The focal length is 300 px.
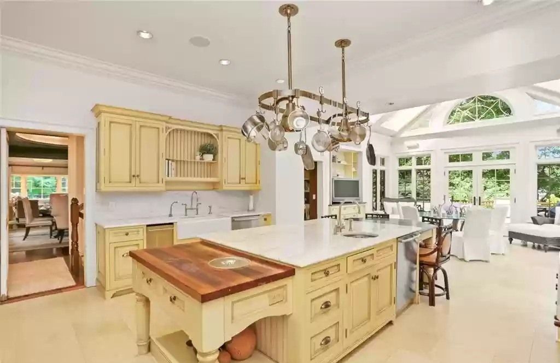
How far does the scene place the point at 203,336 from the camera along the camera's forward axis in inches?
56.1

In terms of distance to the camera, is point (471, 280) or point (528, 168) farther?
point (528, 168)

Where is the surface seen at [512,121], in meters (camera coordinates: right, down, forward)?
(5.71, -1.48, 7.31)

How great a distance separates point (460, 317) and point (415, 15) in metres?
3.03

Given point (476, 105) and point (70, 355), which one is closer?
point (70, 355)

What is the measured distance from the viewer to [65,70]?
148 inches

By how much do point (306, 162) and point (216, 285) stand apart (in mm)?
1956

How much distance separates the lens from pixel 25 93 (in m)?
3.53

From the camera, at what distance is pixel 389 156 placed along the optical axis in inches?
389

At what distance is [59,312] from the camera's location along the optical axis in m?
3.16

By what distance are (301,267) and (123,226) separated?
275 centimetres

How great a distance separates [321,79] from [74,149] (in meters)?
4.56

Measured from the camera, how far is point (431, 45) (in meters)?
3.21

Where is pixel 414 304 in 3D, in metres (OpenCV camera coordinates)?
(1.54, 1.41, 3.39)

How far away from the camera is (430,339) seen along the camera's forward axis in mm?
2625

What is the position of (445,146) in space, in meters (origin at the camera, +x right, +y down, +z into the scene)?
(4.83, -1.04, 8.68)

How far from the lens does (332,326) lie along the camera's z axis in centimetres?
208

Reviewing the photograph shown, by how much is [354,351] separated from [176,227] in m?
2.71

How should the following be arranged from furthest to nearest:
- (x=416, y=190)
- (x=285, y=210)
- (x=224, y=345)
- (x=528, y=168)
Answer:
(x=416, y=190) → (x=528, y=168) → (x=285, y=210) → (x=224, y=345)

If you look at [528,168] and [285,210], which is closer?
[285,210]

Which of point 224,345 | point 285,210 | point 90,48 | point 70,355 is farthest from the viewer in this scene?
point 285,210

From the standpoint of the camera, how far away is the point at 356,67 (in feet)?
12.5

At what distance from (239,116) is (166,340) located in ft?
13.3
